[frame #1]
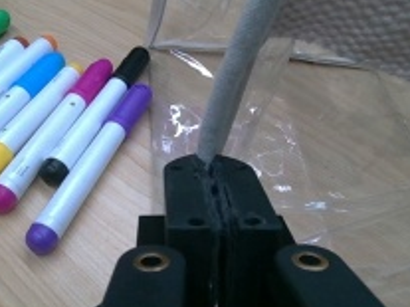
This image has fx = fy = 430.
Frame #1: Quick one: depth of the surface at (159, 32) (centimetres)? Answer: 35.7
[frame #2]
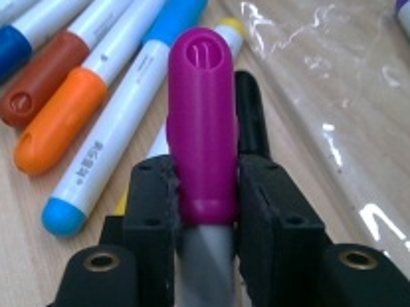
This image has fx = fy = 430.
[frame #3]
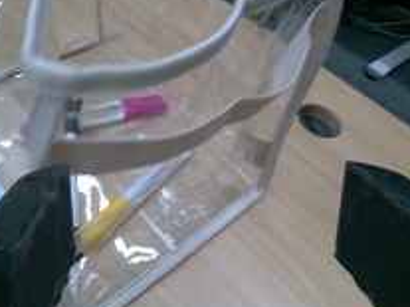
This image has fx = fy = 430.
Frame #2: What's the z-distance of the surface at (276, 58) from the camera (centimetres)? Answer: 20.0
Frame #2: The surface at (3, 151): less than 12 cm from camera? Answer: no
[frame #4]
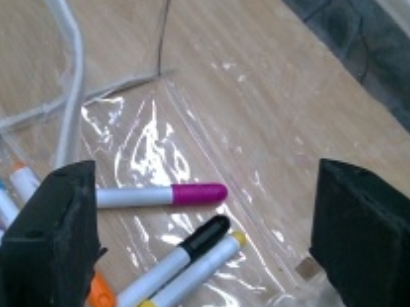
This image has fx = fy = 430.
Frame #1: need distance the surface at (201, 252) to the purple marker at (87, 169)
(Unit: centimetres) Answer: 16.2
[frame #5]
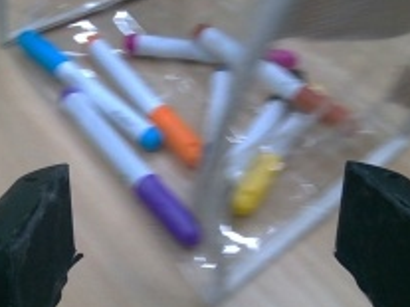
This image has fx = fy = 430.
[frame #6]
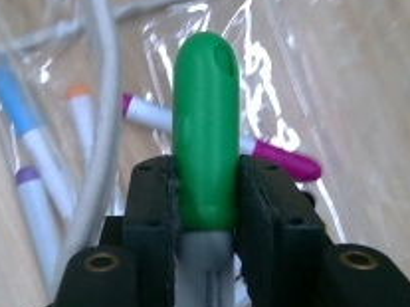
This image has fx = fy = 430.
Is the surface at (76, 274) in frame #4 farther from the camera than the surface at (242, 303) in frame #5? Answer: no
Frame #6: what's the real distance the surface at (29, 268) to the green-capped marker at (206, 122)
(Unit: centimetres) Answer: 19.6
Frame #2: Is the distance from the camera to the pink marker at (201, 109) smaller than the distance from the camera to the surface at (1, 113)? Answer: yes
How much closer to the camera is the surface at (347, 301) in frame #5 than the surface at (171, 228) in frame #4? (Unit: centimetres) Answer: 9.7
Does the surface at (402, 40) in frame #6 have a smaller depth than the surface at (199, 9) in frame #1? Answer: yes
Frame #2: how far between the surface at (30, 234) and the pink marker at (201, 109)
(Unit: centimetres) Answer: 8.7
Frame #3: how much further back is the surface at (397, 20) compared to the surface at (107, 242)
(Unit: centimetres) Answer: 170.3
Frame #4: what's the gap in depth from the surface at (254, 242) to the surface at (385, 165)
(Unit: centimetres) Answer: 7.7
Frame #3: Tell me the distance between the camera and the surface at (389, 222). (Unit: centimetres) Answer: 8.3
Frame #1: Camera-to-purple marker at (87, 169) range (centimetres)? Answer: 22.8
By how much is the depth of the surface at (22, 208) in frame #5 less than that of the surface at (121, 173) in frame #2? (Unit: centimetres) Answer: 8.9
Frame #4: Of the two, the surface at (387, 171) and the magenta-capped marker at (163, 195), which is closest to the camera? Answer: magenta-capped marker at (163, 195)
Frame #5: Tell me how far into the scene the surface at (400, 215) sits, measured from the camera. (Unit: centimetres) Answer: 8.1
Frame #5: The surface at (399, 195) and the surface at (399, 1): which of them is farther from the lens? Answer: surface at (399, 1)
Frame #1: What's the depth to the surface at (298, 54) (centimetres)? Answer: 37.4
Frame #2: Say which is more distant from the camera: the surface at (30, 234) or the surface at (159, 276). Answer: surface at (30, 234)
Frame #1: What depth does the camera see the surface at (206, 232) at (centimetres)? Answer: 7.8
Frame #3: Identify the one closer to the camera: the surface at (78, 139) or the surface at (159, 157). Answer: surface at (78, 139)
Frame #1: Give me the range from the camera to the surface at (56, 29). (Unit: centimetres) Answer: 33.3
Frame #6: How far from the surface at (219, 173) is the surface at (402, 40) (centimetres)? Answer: 27.2
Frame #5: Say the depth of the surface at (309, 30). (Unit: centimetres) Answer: 12.2
